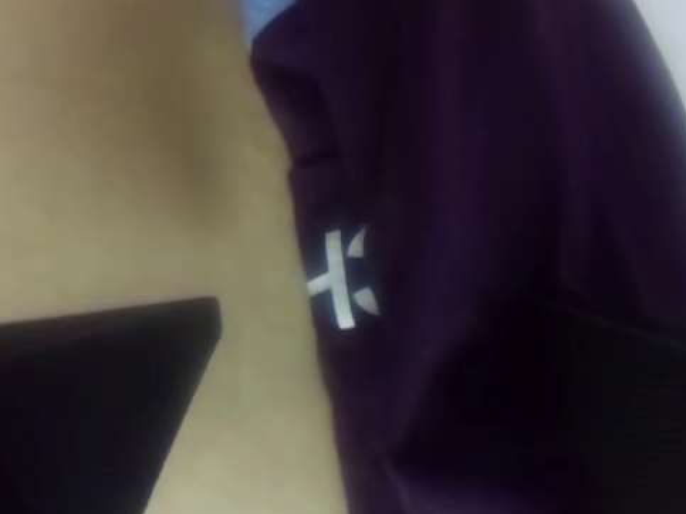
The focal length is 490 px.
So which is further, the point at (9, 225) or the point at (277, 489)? point at (277, 489)
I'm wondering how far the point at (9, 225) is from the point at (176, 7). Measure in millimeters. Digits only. 86
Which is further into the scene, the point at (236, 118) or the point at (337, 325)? point at (236, 118)
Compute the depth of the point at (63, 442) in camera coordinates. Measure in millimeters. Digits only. 50
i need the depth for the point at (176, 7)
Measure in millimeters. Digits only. 137
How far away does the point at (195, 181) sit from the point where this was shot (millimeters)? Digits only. 137
